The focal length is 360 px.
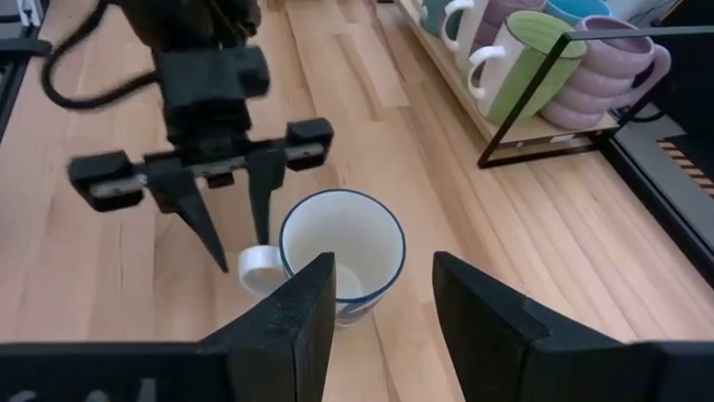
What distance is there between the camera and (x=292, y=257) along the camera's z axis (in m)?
0.24

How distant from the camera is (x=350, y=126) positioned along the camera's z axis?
46.3cm

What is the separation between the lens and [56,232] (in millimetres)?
326

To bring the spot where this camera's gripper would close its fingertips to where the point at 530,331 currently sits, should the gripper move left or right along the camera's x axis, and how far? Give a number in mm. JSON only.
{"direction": "right", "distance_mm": 19}

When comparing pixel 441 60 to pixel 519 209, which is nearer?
pixel 519 209

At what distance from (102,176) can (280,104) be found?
0.887ft

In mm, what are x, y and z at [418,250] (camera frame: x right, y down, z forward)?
(66, 50, 375)

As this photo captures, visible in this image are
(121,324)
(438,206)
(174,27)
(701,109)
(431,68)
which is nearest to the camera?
(174,27)

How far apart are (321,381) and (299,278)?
2.4 centimetres

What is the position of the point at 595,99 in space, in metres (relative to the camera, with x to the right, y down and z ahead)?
(0.273, -0.116, 0.405)

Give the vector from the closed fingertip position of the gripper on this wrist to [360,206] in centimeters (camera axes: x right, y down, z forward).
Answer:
(-0.6, -1.6, 15.6)

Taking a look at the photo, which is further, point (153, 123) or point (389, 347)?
point (153, 123)

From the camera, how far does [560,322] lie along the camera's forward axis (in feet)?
0.21

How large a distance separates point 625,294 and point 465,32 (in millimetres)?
351

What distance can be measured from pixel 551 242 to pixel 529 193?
6.8 cm

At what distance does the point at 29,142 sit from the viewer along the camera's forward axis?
377 mm

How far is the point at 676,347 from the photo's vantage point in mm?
36

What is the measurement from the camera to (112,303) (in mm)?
300

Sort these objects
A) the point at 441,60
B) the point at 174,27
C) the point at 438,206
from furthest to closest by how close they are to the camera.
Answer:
the point at 441,60, the point at 438,206, the point at 174,27

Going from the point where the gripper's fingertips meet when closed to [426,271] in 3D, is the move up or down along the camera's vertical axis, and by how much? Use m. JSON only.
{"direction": "down", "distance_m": 0.052}

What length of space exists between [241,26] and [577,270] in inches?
16.34

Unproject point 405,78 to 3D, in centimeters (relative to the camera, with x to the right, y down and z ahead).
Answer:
(7.6, -18.5, 53.8)

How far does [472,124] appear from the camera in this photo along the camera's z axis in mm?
501

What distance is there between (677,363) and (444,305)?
0.06 meters

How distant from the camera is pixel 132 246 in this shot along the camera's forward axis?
0.33 m

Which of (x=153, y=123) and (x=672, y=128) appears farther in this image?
(x=672, y=128)

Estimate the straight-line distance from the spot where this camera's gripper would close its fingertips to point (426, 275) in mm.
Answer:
264
